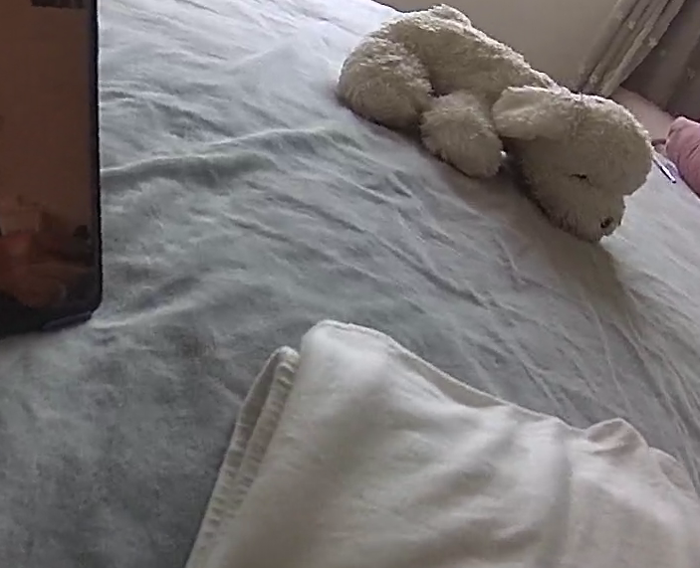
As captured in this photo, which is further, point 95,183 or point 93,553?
point 95,183

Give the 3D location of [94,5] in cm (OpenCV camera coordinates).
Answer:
(-7.7, -9.5, 22.4)

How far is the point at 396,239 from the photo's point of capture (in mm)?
410

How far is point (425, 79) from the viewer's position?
0.638 metres

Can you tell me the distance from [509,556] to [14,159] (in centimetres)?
18.8

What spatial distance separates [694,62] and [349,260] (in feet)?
8.055

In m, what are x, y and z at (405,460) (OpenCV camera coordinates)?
(0.017, 0.051, 0.215)

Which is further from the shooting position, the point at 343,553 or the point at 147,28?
the point at 147,28

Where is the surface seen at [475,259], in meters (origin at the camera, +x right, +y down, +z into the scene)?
(0.076, -0.017, 0.449)

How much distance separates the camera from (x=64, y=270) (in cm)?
22.9

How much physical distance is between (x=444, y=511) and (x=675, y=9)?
2.494 m

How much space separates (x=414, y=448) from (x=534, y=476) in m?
0.049

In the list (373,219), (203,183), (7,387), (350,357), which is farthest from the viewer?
(373,219)

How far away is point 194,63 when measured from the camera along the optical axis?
1.747 feet

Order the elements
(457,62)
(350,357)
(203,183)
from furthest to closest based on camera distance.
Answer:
(457,62)
(203,183)
(350,357)

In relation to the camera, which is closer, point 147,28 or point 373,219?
point 373,219

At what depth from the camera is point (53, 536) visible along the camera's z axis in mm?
158

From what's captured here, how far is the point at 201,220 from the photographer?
323mm

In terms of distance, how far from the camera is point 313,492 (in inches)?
6.98

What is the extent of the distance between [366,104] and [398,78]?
0.037m

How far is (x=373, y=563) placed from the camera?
0.572ft

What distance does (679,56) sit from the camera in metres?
2.306

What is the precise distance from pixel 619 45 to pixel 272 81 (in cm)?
209.4
